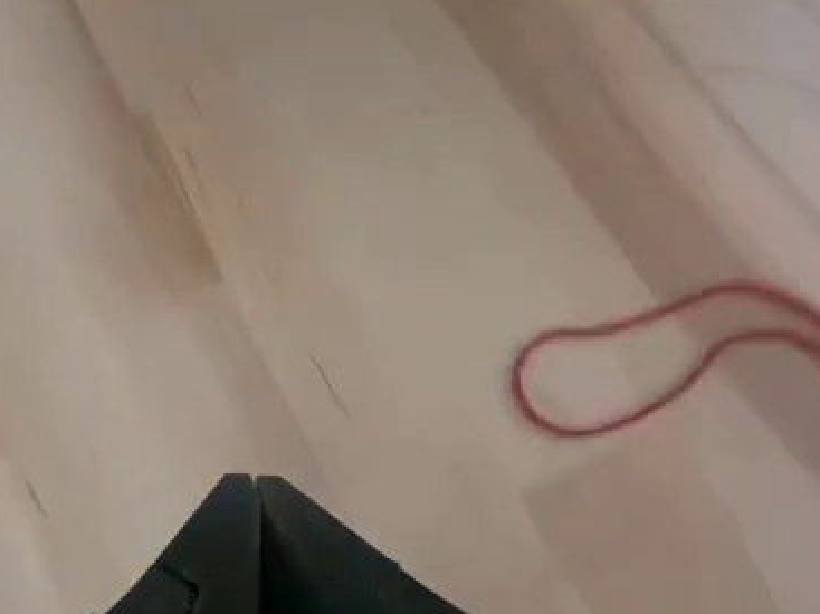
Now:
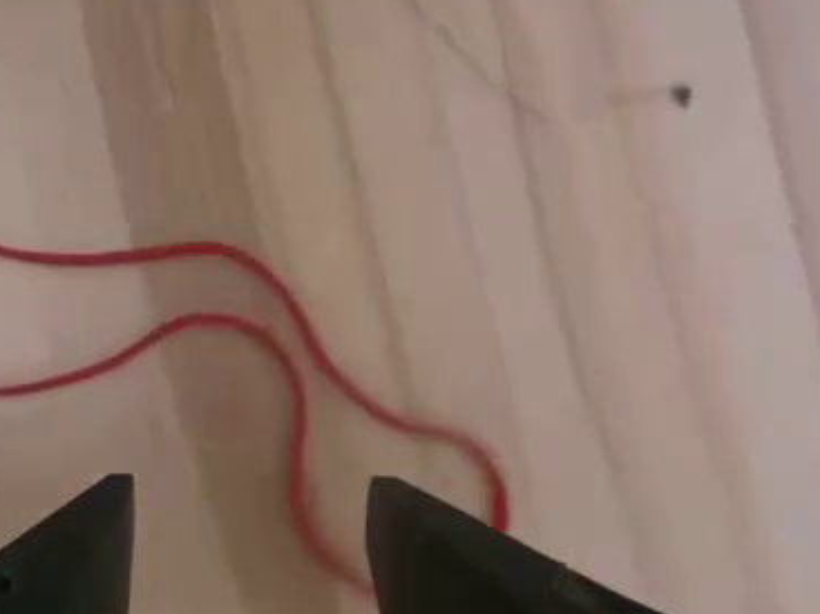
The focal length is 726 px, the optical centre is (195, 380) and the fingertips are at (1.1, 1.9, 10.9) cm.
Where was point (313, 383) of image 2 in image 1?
out of view
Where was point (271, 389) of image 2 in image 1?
[816, 373]
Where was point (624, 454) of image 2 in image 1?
out of view
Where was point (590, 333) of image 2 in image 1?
out of view
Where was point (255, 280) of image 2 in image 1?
[765, 301]
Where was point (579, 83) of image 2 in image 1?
out of view
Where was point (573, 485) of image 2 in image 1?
out of view
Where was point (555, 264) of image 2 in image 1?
out of view
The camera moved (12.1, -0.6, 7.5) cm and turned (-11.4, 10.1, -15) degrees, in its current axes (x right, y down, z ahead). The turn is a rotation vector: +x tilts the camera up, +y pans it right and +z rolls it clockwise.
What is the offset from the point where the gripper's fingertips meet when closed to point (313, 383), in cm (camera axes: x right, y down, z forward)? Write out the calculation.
Same point in image 1: out of view, so can't triangulate
Depth: about 15.4 cm
Right of the camera = (x - centre x) * depth / focal length = (313 - 195) * 15.4 / 726 = 2.5 cm
Down from the camera = (y - centre y) * depth / focal length = (383 - 380) * 15.4 / 726 = 0.1 cm
From the fingertips = (right, down, depth) - fingertips = (2.5, 0.1, 15.4) - (1.1, 1.9, 10.9) = (1.4, -1.8, 4.5) cm
Would closing now pinch that exact spot? no
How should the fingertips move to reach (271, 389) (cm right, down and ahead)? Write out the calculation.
Same point in image 1: (816, 373)
Lens distortion: small
With the camera's turn undone = (816, 373) rotated by (11.4, -10.1, 15) degrees = (624, 366)
Parallax in x = 624 - 271 = 353 px
Pixels from centre = 624 - 195 = 429 px
Depth = (focal length * move right - pixels from centre * move ahead) / parallax = (726 * 12.1 - 429 * 7.5) / 353 = (8784.6 - 3217.5) / 353 = 5567.1 / 353 = 15.8 cm
Right of the camera = (x - centre x) * depth / focal length = (271 - 195) * 15.8 / 726 = 1.7 cm
Down from the camera = (y - centre y) * depth / focal length = (389 - 380) * 15.8 / 726 = 0.2 cm
From the fingertips = (right, down, depth) - fingertips = (1.7, 0.2, 15.8) - (1.1, 1.9, 10.9) = (0.6, -1.7, 4.9) cm
Would closing now pinch that exact spot? no
